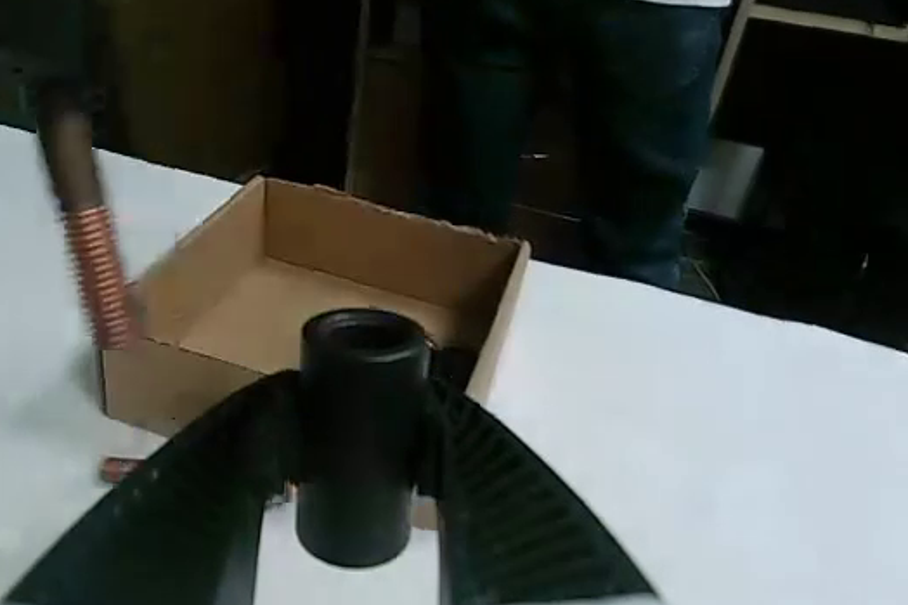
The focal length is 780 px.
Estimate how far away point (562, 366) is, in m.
0.415
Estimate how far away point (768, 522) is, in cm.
33.5
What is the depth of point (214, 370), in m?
0.311
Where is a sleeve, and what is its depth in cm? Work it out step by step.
Position in the image: (361, 463)
Edge pixels: (355, 568), (369, 308)
Apparent span = √((369 - 355)² + (568 - 308)²) = 260 px
Real span ≈ 4.6 cm
Distance from the camera = focal length × real span / apparent span = 780 × 4.6 / 260 = 13.8 cm
